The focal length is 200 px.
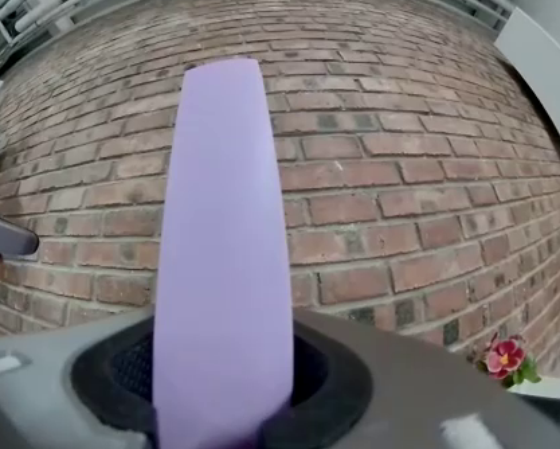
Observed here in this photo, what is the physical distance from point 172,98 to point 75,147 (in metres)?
0.281

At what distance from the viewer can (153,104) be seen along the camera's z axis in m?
0.356

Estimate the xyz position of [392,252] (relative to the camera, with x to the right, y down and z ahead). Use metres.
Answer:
(0.184, 0.046, 0.332)

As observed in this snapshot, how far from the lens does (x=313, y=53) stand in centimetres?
44.9

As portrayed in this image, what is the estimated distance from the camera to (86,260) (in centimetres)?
25.8

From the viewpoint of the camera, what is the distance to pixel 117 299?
25.4cm

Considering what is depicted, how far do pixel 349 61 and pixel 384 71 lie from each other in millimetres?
98

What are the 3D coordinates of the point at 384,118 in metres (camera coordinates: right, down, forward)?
(0.237, -0.216, 0.406)

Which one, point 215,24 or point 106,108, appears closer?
point 106,108

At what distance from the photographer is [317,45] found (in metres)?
0.463

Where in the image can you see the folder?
(220, 264)

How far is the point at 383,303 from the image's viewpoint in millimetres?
310

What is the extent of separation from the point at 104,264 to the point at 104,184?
16.2 cm

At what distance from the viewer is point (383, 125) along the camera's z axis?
40.0cm

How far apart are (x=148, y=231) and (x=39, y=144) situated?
52.7 cm

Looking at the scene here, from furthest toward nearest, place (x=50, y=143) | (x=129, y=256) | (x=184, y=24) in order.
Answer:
1. (x=184, y=24)
2. (x=50, y=143)
3. (x=129, y=256)

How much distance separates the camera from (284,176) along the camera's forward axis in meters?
0.341

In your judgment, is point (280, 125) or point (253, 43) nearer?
point (280, 125)
